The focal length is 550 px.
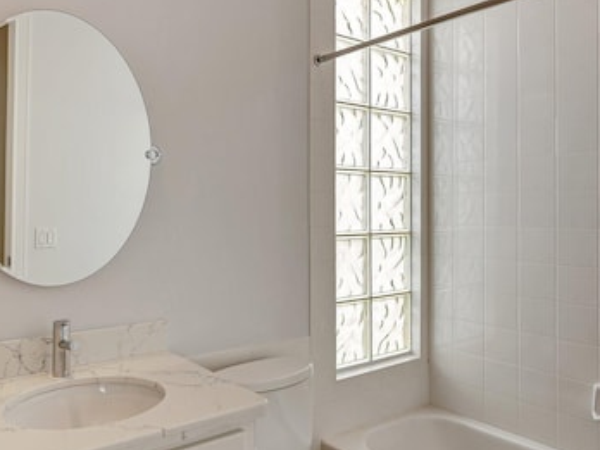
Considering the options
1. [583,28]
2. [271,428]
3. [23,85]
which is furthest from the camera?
[583,28]

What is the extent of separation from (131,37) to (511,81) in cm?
146

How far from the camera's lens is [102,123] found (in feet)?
4.90

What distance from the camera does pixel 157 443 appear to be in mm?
1063

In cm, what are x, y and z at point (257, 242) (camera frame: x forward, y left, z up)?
(189, 15, -6)

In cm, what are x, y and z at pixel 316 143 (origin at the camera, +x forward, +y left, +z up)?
(206, -5, 30)

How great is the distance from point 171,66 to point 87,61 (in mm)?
278

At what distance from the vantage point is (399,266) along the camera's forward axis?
2.51m

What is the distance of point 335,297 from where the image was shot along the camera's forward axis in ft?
7.03

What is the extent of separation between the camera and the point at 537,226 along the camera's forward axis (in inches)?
86.6

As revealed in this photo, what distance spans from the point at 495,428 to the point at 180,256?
150cm

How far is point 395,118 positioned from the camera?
97.4 inches

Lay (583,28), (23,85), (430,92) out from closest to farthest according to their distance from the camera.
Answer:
(23,85) < (583,28) < (430,92)

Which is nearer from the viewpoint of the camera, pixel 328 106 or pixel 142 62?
pixel 142 62

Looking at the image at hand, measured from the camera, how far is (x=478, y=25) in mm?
2345

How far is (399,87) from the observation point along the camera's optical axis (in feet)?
8.16

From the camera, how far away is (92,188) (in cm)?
147

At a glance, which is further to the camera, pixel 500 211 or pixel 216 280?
pixel 500 211

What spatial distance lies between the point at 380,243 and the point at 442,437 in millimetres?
849

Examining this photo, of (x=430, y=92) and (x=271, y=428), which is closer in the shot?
(x=271, y=428)

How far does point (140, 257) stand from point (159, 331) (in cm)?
23

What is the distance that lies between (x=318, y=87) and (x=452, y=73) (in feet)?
2.29

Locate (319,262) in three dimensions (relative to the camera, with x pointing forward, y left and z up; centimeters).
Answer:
(207, -6, -14)
